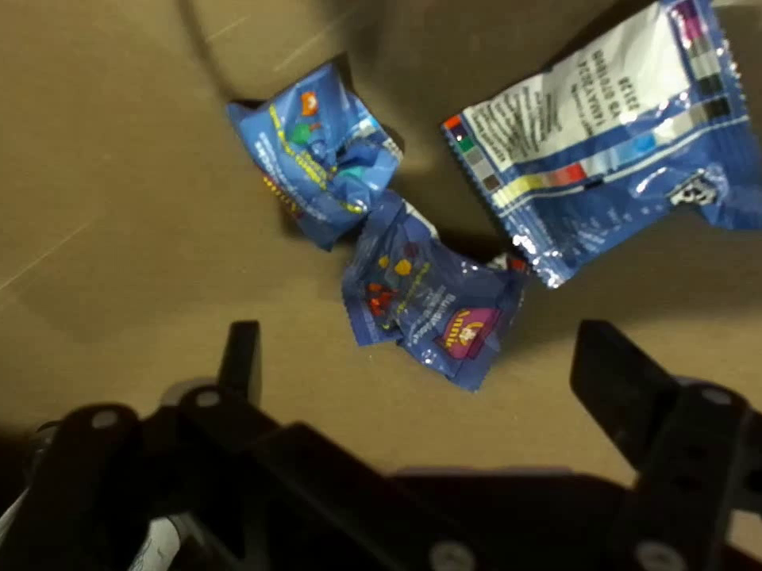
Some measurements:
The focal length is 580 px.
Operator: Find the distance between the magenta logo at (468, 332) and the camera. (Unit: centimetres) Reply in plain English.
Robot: The estimated depth of the magenta logo at (468, 332) from the camera is 22.5 cm.
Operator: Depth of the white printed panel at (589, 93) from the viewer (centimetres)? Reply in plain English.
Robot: The camera is separated from the white printed panel at (589, 93) by 16.3 cm.
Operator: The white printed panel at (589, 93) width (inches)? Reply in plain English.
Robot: The true width of the white printed panel at (589, 93) is 1.0 in.
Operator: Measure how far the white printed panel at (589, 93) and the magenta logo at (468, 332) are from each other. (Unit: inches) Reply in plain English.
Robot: The real-world distance between the white printed panel at (589, 93) and the magenta logo at (468, 332) is approximately 3.8 in.
